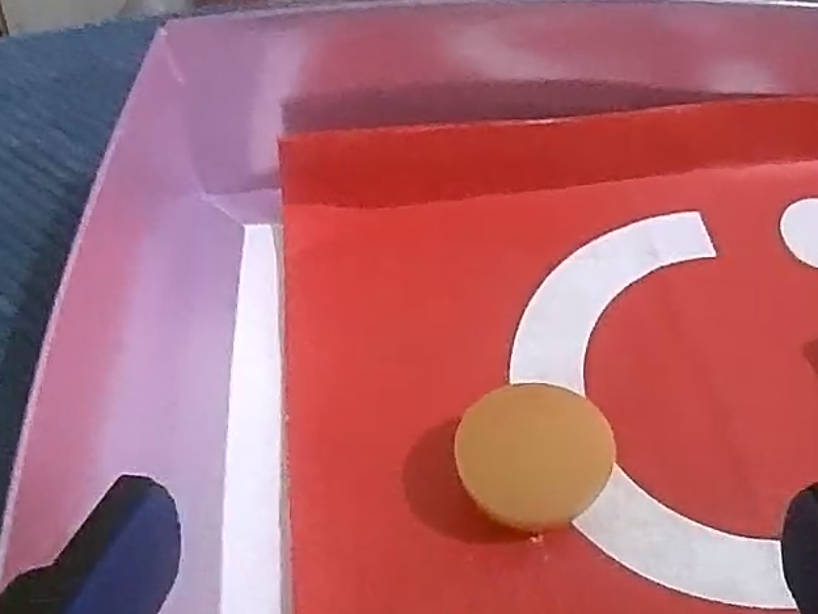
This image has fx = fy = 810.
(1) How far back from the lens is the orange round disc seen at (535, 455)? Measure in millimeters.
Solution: 186
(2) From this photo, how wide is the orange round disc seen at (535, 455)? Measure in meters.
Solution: 0.037
